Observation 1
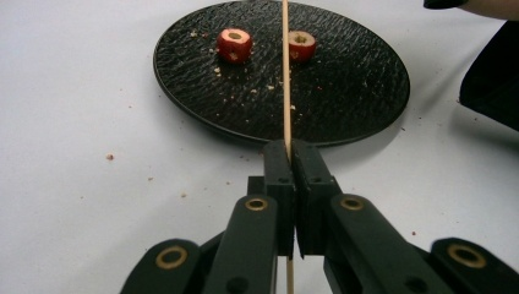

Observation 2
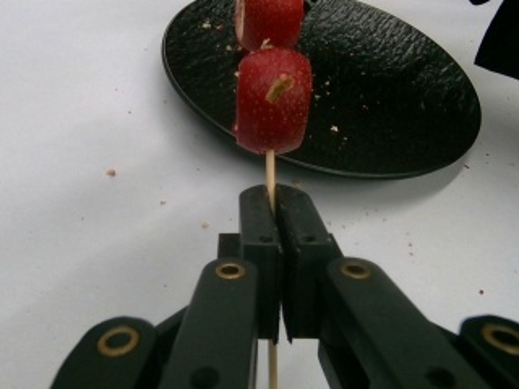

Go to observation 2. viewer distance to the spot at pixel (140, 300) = 14 cm
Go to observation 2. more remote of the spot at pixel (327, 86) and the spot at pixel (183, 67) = the spot at pixel (327, 86)
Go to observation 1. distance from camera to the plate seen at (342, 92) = 21 cm
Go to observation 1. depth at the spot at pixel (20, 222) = 14 cm
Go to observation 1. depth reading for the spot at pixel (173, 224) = 14 cm
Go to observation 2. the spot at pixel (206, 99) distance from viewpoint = 19 cm
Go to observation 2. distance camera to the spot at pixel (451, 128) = 22 cm
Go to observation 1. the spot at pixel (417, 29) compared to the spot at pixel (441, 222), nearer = the spot at pixel (441, 222)
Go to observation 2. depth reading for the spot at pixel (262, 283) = 8 cm
